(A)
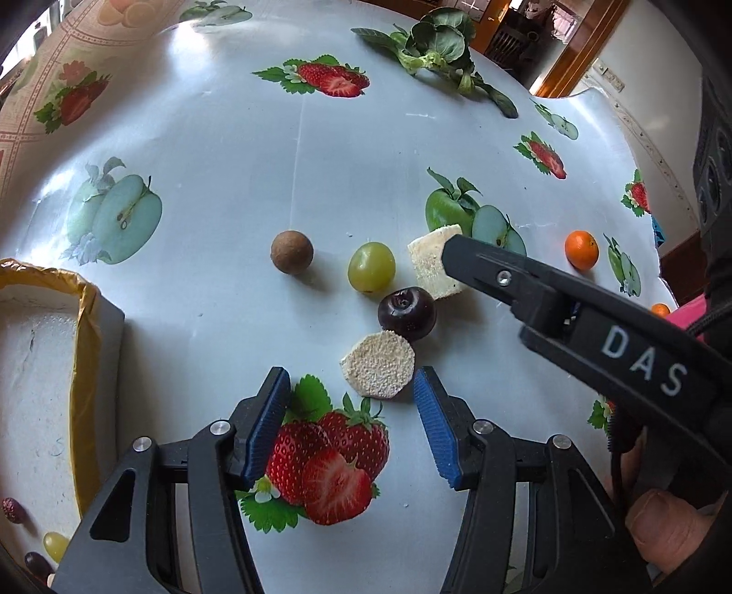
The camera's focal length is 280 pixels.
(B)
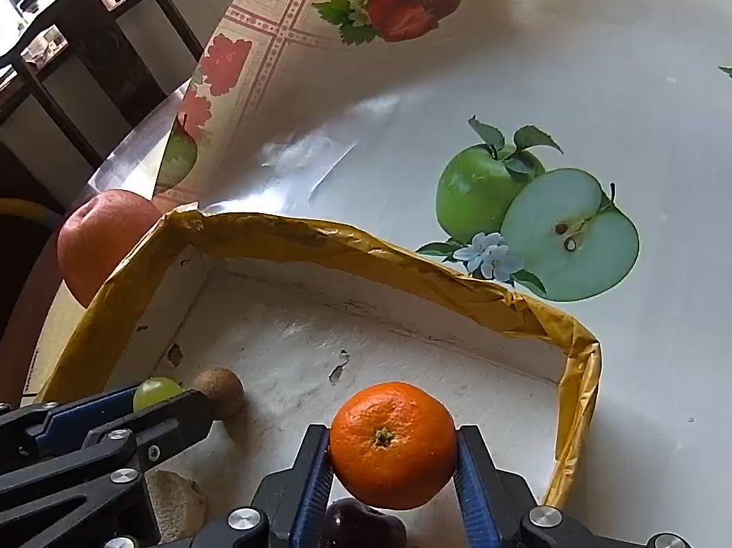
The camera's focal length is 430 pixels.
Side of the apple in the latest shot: right.
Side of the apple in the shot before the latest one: left.
